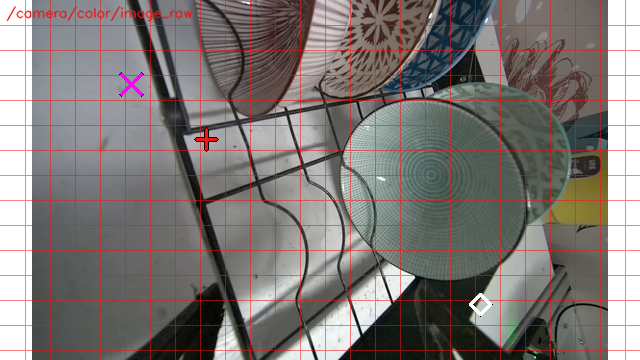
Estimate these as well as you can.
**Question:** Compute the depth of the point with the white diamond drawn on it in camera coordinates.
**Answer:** 0.274 meters.

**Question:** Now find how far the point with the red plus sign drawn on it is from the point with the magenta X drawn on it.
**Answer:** 0.049 meters.

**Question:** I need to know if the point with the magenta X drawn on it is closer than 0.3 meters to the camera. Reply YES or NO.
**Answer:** YES.

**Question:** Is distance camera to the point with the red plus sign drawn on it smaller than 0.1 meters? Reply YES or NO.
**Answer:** NO.

